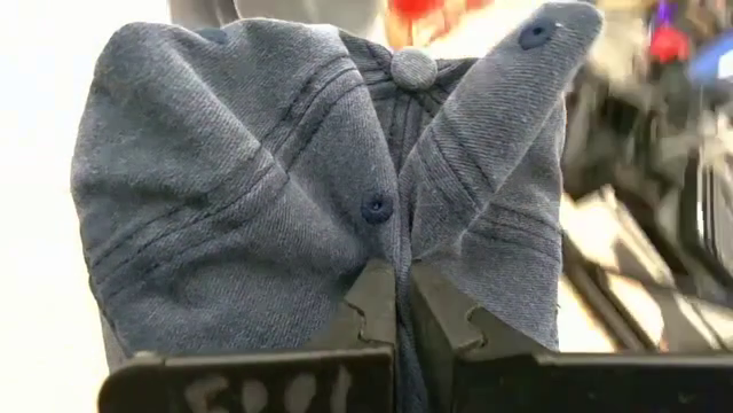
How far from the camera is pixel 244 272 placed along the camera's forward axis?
0.106 metres

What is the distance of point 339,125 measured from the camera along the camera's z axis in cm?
11.4

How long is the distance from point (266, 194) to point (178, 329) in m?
0.044

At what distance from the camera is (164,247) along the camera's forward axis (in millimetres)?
102

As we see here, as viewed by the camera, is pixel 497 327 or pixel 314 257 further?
pixel 314 257

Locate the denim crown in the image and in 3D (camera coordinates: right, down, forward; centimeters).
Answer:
(288, 195), at (-2.4, -0.4, 10.9)

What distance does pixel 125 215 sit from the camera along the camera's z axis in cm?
10.4

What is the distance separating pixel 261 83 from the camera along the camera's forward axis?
118 mm

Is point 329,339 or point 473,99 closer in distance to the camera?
point 329,339

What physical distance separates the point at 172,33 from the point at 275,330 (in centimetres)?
9.6

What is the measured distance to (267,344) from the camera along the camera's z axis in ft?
0.339

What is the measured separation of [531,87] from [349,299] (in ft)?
0.254

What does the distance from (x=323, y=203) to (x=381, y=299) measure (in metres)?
0.045

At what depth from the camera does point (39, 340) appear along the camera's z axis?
0.327 meters

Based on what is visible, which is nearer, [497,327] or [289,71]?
[497,327]

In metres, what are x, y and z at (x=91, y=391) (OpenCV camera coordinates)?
(-0.248, 0.161, 0.326)

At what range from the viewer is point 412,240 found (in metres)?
0.108

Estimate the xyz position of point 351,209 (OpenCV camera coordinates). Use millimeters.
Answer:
(-6, 0, 111)
